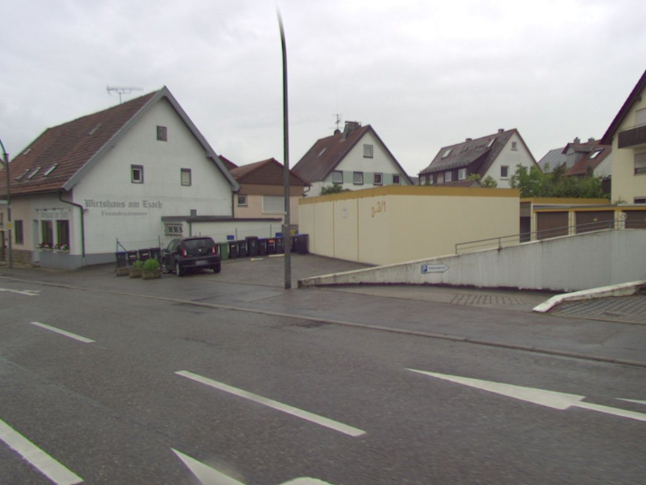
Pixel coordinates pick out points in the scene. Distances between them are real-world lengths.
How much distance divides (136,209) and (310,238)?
36.7 ft

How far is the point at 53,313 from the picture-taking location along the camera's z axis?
40.2 feet

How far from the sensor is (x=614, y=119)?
31942 mm

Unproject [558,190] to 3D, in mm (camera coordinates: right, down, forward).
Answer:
(17765, -3803, 36845)

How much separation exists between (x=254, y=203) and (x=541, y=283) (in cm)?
2418

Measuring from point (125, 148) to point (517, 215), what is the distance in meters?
22.7

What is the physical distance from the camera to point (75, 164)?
3118 centimetres

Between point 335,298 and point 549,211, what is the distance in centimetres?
2001

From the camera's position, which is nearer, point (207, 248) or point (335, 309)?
point (335, 309)

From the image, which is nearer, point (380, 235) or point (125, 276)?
point (380, 235)

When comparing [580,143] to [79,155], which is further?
[580,143]

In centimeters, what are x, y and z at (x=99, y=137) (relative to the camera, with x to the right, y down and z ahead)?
(-1344, -621, 3280)

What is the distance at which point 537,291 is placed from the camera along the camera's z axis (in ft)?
53.8

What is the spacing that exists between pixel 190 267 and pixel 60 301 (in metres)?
5.75

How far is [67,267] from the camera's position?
30.4 meters

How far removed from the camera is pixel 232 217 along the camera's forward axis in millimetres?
36169

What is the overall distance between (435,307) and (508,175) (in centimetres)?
4132

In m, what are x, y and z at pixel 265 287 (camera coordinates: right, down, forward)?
(-1.59, 1.26, 15.06)

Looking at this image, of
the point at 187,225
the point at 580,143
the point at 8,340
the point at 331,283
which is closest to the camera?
the point at 8,340

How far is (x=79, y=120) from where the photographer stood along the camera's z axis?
42.1m

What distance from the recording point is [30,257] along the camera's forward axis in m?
35.0

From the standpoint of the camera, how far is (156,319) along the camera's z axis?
35.5ft

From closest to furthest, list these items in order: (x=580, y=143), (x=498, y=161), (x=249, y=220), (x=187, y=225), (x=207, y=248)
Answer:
(x=207, y=248) < (x=187, y=225) < (x=249, y=220) < (x=498, y=161) < (x=580, y=143)
